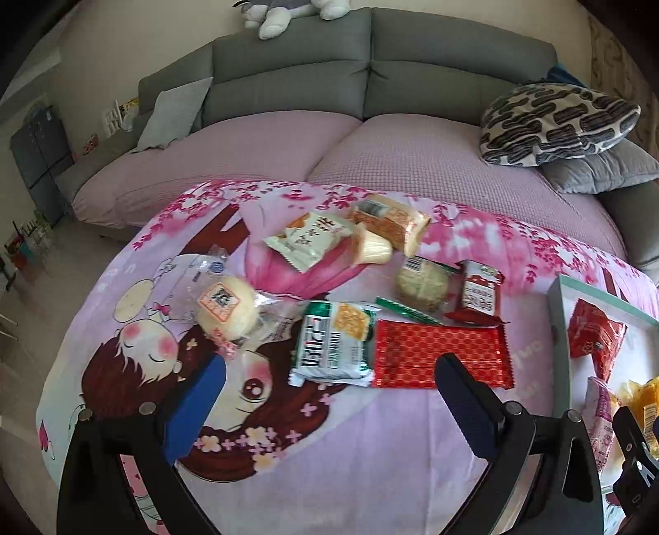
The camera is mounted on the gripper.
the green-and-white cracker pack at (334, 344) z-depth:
18.4 centimeters
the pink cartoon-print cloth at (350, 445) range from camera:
15.6 centimeters
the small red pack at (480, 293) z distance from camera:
20.0 centimeters
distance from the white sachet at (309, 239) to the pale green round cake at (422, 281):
12.6 centimeters
